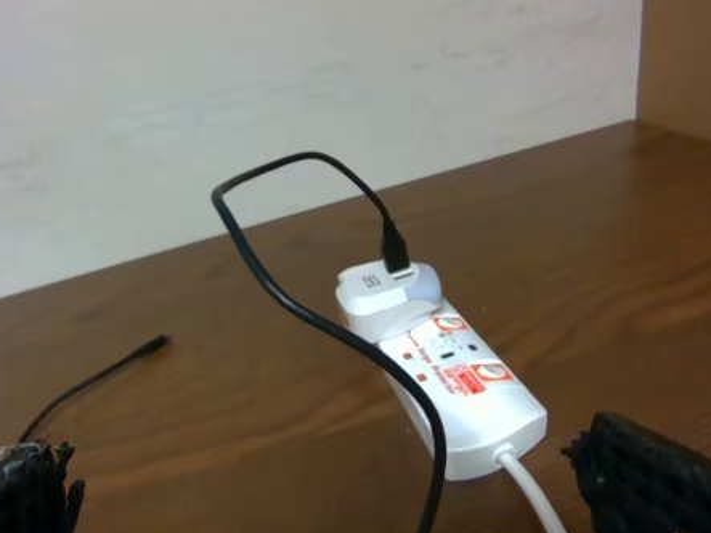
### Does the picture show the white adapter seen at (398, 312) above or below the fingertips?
above

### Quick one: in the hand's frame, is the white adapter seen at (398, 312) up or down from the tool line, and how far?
down by 0.088 metres

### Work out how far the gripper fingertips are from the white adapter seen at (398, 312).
0.258 metres

